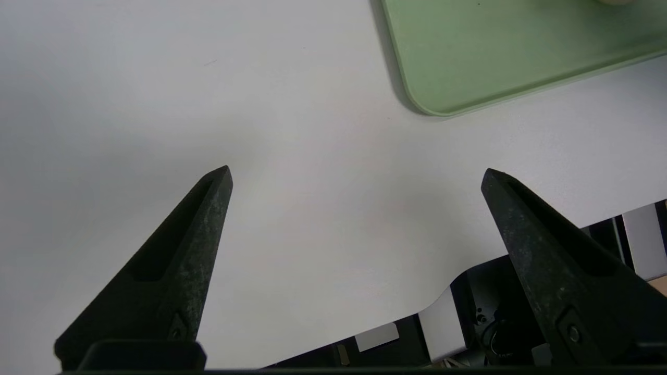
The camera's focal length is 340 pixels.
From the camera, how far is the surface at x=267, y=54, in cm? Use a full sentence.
Measured from the camera, the surface at x=267, y=54 is 27.5 cm away.
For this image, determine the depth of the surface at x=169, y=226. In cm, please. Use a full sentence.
From where the picture was taken, the surface at x=169, y=226 is about 9.2 cm away.
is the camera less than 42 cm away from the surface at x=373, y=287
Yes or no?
Yes.
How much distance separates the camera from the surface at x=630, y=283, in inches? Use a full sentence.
Along the camera's viewing axis, the surface at x=630, y=283 is 3.0 in out.
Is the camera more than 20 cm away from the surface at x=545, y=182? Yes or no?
Yes.
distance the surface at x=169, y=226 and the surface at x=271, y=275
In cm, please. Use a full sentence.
The surface at x=271, y=275 lies at a distance from the surface at x=169, y=226 of about 20.7 cm.
